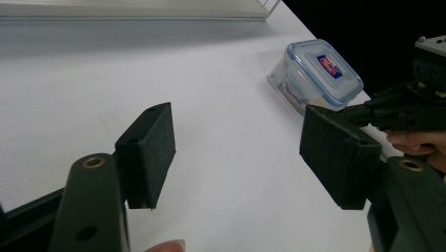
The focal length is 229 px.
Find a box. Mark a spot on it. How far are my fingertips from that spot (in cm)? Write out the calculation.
Where the fingertips would meet: at (233, 115), depth ≈ 10.8 cm
Box: at (316, 75), depth ≈ 25.9 cm
Ahead = object depth − fingertip depth = 25.9 − 10.8 = 15.1 cm
Right of the fingertips ≈ 10.1 cm
Down from the fingertips ≈ -5.2 cm
Total distance = √(ahead² + right² + down²) = √(15.1² + 10.1² + (-5.2)²) = 18.9 cm
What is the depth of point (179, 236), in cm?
14.4
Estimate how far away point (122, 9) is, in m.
0.213
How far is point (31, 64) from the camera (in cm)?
15.5
